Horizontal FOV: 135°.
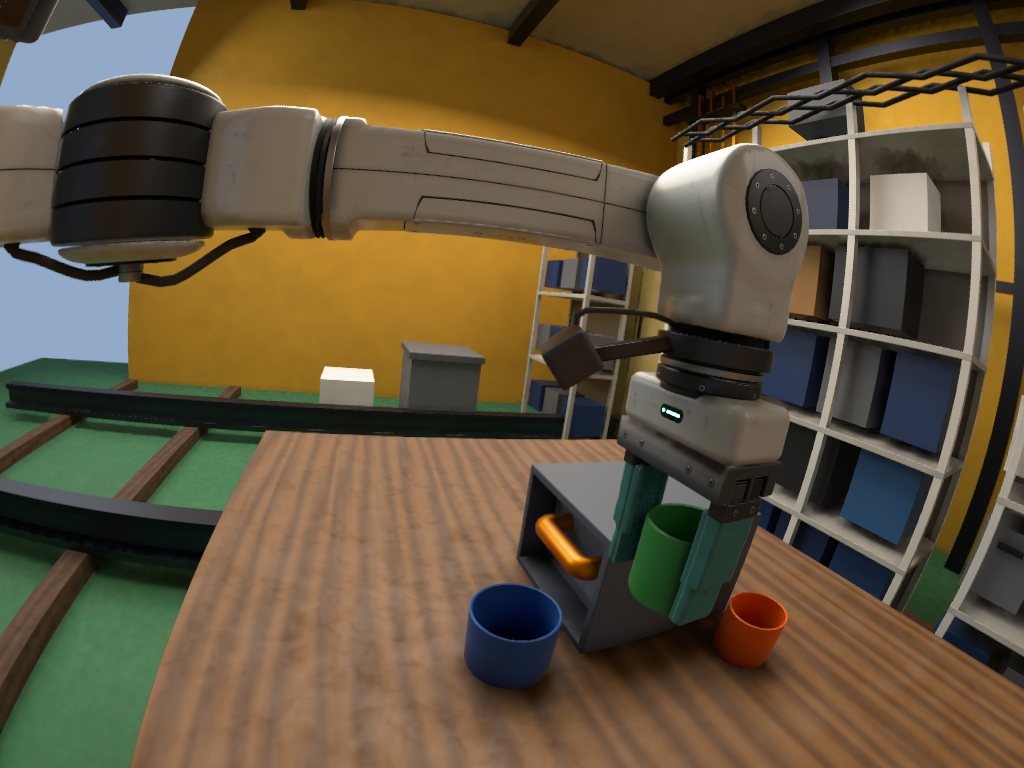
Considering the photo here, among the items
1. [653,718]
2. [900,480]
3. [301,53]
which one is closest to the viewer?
[653,718]

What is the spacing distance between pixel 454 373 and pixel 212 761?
118.17 inches

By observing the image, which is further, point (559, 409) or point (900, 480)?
point (559, 409)

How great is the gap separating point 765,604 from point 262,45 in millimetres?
5502

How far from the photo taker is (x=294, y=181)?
0.175m

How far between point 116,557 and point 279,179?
5.935 feet

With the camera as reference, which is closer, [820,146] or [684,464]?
[684,464]

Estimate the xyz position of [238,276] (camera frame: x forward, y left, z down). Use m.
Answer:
(3.638, 2.704, -1.063)

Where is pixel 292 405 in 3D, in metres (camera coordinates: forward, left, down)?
(2.744, 1.513, 0.148)

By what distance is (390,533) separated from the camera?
0.601 m

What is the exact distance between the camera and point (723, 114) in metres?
3.728

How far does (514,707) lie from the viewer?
0.325 metres

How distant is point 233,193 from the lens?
0.164m

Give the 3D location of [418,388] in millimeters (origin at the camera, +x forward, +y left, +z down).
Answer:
(3092, 673, 32)

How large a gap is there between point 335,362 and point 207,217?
4339mm

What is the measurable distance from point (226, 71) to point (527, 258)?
13.131ft

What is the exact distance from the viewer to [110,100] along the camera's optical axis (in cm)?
10.1

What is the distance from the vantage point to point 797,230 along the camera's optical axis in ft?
0.614

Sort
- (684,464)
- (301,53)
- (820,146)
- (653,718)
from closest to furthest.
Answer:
1. (684,464)
2. (653,718)
3. (820,146)
4. (301,53)

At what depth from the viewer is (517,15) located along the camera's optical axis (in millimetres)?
3627

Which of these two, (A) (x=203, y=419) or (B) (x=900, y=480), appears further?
(A) (x=203, y=419)

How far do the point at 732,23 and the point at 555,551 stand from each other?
508.9 centimetres

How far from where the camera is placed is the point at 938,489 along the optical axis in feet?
3.025
